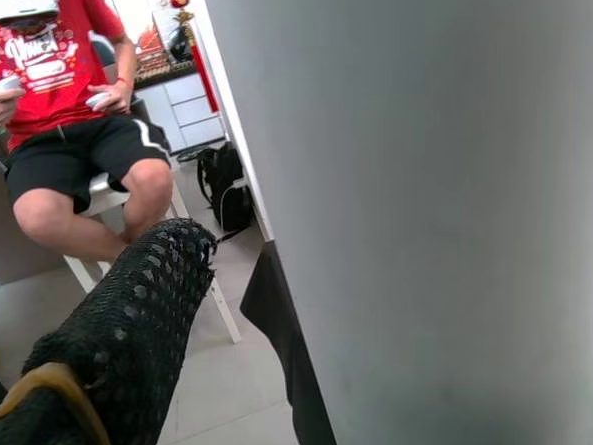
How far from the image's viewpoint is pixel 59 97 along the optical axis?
38.25 inches

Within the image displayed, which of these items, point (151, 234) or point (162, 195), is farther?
point (162, 195)

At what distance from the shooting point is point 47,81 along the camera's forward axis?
3.146 feet

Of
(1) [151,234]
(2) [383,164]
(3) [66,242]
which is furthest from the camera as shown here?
(3) [66,242]

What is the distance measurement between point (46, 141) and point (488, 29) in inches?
43.71

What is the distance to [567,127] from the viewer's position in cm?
6.4

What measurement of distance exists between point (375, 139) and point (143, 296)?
4.7 centimetres

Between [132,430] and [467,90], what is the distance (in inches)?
2.88

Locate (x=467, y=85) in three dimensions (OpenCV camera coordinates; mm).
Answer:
(26, -21, 62)

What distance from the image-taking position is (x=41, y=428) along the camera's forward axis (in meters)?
0.06

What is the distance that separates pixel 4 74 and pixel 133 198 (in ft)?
1.35

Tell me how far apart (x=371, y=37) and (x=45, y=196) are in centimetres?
100.9

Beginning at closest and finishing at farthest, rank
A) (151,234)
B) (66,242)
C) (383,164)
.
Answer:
1. (383,164)
2. (151,234)
3. (66,242)

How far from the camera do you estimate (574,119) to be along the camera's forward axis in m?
0.06

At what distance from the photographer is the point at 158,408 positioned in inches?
2.58

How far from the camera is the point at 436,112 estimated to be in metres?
0.06

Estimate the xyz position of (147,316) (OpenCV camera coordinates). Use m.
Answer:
(-0.025, 0.016, 0.068)

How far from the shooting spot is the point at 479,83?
0.06 metres

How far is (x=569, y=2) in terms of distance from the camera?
0.06m

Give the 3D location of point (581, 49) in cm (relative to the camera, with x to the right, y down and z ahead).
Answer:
(4.3, -2.6, 6.1)

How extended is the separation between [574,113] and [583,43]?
1.0cm

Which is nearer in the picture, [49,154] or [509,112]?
[509,112]

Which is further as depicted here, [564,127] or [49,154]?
[49,154]
